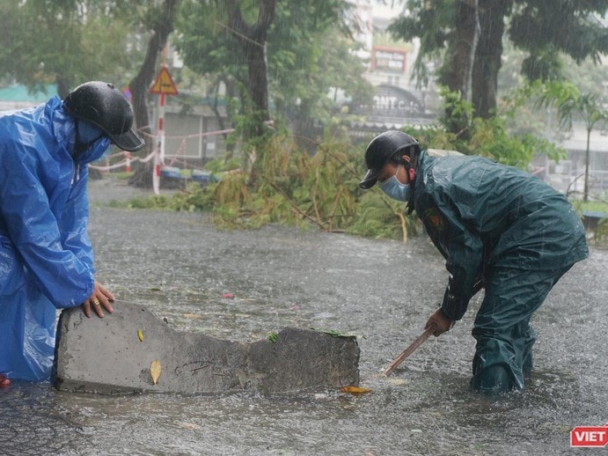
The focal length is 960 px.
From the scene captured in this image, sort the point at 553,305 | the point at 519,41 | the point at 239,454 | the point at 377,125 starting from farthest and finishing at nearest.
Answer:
the point at 377,125
the point at 519,41
the point at 553,305
the point at 239,454

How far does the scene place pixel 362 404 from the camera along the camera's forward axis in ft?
14.1

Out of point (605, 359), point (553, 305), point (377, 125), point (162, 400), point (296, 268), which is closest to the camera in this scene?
point (162, 400)

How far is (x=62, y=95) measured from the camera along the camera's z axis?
3859cm

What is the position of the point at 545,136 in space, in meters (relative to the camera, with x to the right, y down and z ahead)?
(14.03, -5.33, 55.67)

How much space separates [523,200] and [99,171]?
1232 inches

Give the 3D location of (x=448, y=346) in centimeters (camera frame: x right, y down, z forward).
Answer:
(87, 71, 576)

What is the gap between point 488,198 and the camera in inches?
177

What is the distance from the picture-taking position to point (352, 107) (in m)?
59.9

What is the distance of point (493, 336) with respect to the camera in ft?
14.7

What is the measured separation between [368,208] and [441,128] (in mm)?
1909

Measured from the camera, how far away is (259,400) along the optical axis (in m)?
4.26

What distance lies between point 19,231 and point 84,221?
587mm

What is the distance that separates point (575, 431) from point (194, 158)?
45.5 m

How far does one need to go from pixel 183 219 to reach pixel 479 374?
35.7 ft

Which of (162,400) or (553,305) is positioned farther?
(553,305)

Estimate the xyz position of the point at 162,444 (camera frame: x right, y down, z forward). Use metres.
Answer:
(-0.52, 0.79, 3.50)

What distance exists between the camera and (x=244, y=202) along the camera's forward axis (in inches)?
592

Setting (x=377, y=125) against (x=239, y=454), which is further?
(x=377, y=125)

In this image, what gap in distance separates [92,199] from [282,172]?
21.5 ft

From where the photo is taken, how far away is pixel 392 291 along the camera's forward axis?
26.4 feet

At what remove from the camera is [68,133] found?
421 cm
